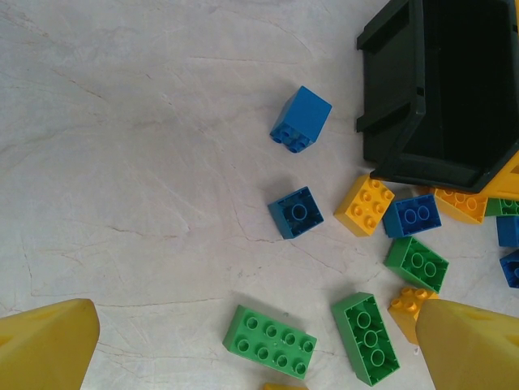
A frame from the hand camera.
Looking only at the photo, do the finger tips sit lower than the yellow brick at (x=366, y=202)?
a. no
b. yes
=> b
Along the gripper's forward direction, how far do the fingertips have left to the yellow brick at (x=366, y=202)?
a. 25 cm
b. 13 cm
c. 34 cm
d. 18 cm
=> d
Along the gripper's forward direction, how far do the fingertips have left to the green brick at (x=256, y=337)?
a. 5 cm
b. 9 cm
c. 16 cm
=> b
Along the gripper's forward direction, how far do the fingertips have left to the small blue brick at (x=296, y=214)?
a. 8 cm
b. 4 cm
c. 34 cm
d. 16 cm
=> d
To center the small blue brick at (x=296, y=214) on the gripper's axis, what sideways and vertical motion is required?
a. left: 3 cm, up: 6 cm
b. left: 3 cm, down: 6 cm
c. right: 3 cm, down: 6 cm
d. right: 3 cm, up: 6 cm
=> c
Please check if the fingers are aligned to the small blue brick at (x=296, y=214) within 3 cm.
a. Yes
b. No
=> b
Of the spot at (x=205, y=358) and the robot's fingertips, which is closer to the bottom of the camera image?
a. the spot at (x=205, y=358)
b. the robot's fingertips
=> a
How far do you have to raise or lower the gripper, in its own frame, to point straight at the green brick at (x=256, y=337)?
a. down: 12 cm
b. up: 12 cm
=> a
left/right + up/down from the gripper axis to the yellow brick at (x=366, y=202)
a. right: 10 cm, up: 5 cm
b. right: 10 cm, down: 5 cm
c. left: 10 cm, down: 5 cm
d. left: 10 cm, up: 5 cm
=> b
